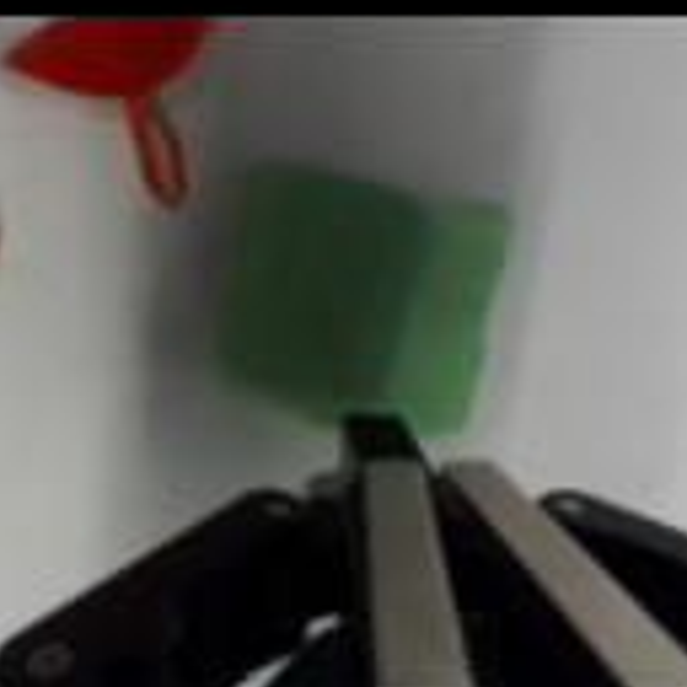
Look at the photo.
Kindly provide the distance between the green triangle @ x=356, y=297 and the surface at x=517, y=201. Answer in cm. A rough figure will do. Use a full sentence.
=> Taking depth into account, the green triangle @ x=356, y=297 and the surface at x=517, y=201 are 9 cm apart.
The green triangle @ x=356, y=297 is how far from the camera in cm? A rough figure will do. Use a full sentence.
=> The green triangle @ x=356, y=297 appears at a camera distance of 20 cm.
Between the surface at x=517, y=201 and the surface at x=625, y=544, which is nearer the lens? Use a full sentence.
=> Looking at the surface at x=625, y=544 and the surface at x=517, y=201, what sits nearer the lens is the surface at x=625, y=544.
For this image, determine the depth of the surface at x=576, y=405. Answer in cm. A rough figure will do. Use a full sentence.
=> The range from the camera to the surface at x=576, y=405 is 27 cm.
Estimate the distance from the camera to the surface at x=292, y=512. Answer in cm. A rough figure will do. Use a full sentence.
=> The surface at x=292, y=512 sits 11 cm from the camera.
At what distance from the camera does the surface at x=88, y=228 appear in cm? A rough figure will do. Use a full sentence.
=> The camera sees the surface at x=88, y=228 at a depth of 21 cm.
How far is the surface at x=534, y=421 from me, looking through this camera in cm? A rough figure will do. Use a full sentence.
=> The surface at x=534, y=421 has a depth from the camera of 27 cm.
